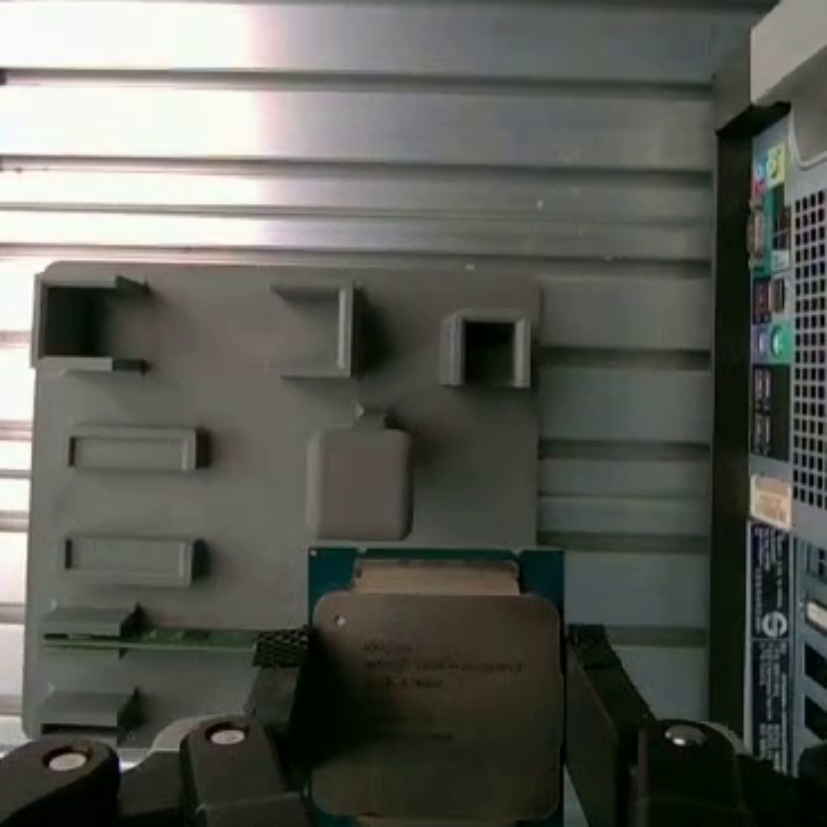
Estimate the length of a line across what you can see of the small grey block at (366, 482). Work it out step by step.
Real size ≈ 2.8 cm
Edges: (309, 482), (410, 482)
Apparent size = 410 − 309 = 101 px
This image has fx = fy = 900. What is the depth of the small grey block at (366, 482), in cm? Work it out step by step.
Distance from the camera = focal length × real size ÷ apparent size = 900 × 2.8 ÷ 101 = 25.0 cm
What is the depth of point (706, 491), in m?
0.384
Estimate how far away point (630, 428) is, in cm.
38.6
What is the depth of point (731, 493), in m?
0.367
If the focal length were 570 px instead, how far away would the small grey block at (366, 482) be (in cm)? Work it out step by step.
Distance from the camera = focal length × real size ÷ apparent size = 570 × 2.8 ÷ 101 = 15.8 cm
